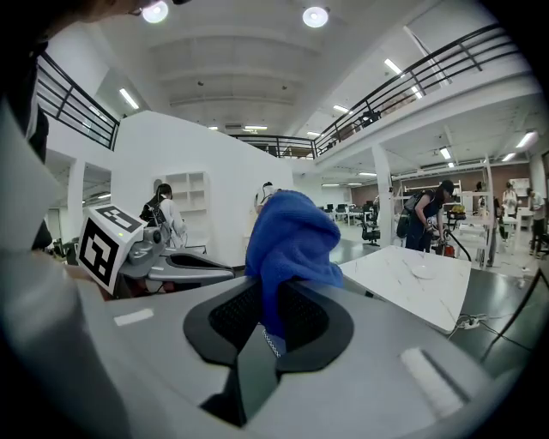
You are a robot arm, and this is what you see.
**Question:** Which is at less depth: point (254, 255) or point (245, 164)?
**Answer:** point (254, 255)

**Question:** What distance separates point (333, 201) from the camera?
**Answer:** 21.4 ft

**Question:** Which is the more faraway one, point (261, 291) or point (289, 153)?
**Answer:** point (289, 153)

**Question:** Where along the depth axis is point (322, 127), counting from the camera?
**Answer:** 14.6 ft

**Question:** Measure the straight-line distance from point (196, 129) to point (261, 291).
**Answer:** 10.2 ft

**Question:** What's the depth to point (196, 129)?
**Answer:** 6.9 ft

